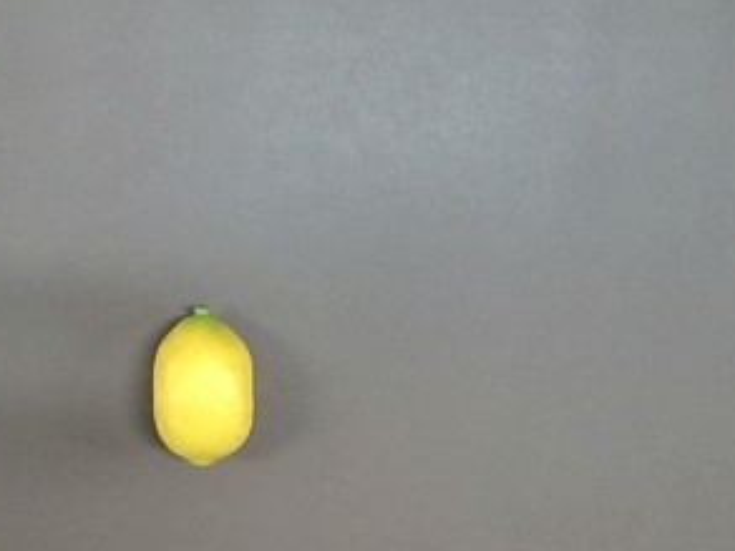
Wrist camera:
Q1. Check the length of the lemon.
A. 9.1 centimeters
B. 2.1 centimeters
C. 18.7 centimeters
D. 4.4 centimeters
A1. A

Q2. Give the depth of the lemon relative to the camera.
A. 16.6 centimeters
B. 101.0 centimeters
C. 30.3 centimeters
D. 55.3 centimeters
A2. D

Q3. To grasp the lemon, what opening width is needed?
A. 5.7 centimeters
B. 3.1 centimeters
A3. A

